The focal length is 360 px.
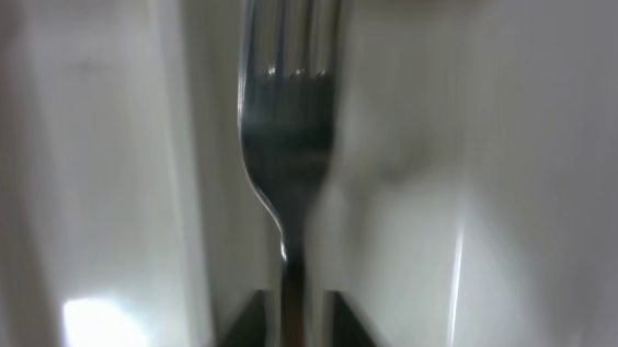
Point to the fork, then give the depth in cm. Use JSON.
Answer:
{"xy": [288, 113], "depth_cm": 11.4}

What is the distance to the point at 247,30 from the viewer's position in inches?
4.46

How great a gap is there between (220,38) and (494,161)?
0.345 feet

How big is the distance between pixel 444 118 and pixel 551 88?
38mm

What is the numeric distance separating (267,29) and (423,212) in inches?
3.36

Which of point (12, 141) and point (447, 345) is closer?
point (12, 141)

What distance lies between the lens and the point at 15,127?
0.12 metres

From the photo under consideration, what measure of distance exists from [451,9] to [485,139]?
0.151 ft

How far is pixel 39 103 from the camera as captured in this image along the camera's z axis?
0.12 metres

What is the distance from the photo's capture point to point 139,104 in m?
0.12

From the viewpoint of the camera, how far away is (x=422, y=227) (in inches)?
5.36

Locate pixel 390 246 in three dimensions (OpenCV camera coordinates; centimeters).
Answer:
(3.1, 2.8, 13.7)

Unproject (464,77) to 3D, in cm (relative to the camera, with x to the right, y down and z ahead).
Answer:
(5.3, -3.3, 12.3)

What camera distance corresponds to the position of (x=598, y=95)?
0.13 metres

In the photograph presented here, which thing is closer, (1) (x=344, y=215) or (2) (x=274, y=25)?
(2) (x=274, y=25)

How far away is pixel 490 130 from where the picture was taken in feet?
0.42

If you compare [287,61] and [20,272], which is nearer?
[287,61]

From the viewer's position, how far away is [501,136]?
0.423 feet
